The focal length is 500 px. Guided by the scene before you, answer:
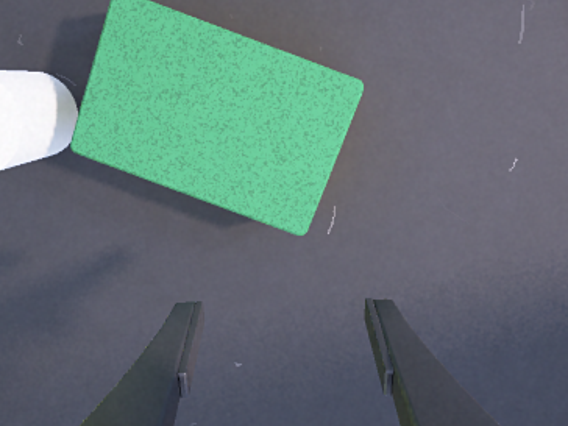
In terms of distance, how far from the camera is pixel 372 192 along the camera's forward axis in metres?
0.212

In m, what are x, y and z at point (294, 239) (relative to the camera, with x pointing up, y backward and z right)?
(-0.011, -0.218, 0.004)

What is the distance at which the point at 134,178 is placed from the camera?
214 millimetres

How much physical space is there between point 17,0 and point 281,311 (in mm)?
171

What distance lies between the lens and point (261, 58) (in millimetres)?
164

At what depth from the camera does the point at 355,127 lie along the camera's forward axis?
205mm

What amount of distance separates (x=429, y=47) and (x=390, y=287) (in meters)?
0.102

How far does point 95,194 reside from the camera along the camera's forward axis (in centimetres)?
21.6

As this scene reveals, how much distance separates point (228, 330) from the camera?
0.756ft

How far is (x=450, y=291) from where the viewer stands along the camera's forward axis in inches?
8.72

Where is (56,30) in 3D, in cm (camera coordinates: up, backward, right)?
(7.5, -19.9, -9.3)

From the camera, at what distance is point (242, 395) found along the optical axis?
0.783ft

